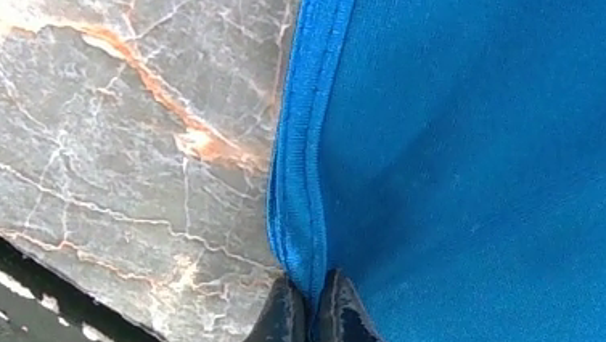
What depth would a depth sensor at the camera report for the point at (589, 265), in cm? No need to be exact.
15 centimeters.

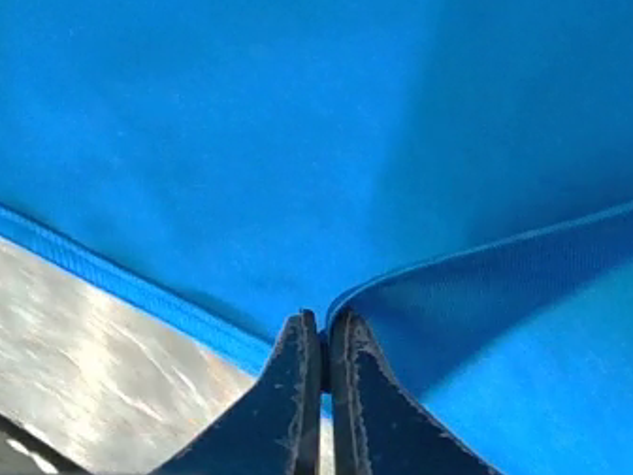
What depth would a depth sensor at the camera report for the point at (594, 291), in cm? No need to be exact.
17 centimeters.

